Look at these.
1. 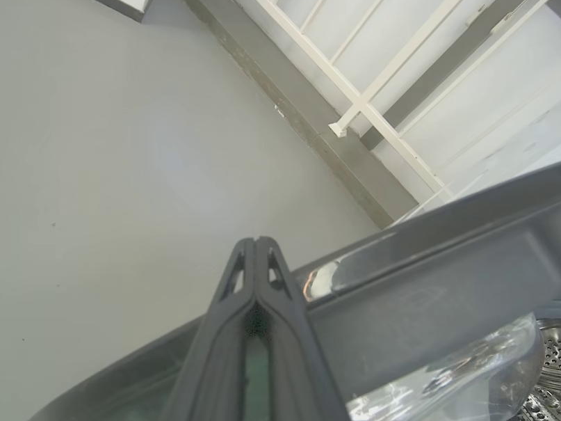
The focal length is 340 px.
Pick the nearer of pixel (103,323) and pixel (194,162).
pixel (103,323)
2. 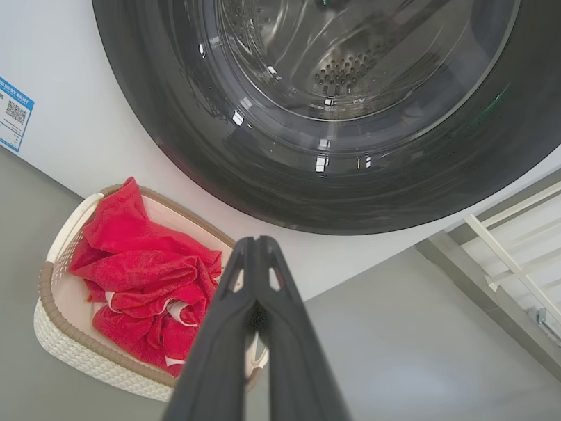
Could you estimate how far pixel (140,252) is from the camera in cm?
44.4 centimeters
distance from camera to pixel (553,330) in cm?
200.2 centimeters
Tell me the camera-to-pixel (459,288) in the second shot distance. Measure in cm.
174.0 centimeters
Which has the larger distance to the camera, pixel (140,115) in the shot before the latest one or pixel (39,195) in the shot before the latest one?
pixel (140,115) in the shot before the latest one
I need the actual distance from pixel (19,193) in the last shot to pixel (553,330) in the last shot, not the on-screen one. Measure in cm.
260.8 centimeters
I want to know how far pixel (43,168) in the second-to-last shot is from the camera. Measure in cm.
74.2 centimeters
